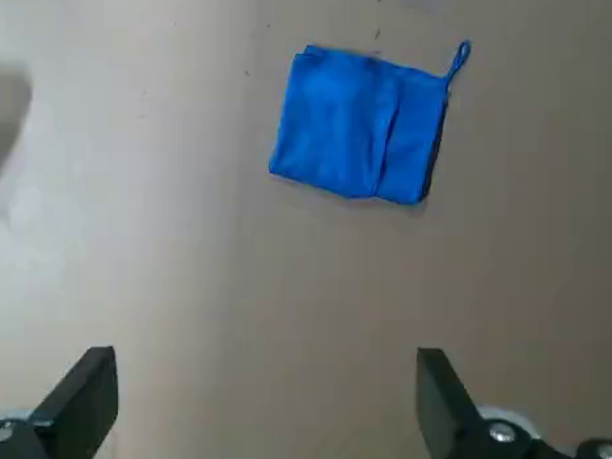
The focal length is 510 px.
Q: For the next grasp on the cloth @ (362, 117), shift left or shift right? Use a full sentence.
A: The lateral correction needed for the cloth is to the right.
Q: wrist camera vertical offset from the tool axis to the cloth
(Unit: cm) Use a full sentence.
A: According to the wrist camera, the cloth sits relative to the claw's center line at 7.1 centimetres up.
Q: After going 20 centimetres forward, am I still short of the cloth?
A: yes
